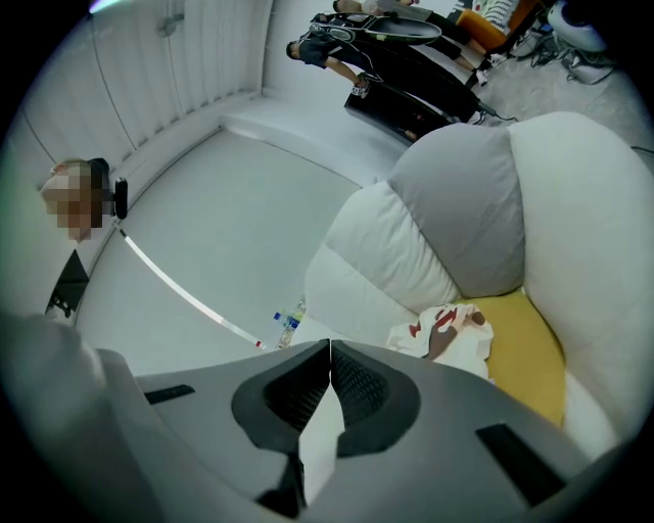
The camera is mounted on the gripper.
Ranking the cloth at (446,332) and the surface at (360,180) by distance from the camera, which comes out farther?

The surface at (360,180) is further.

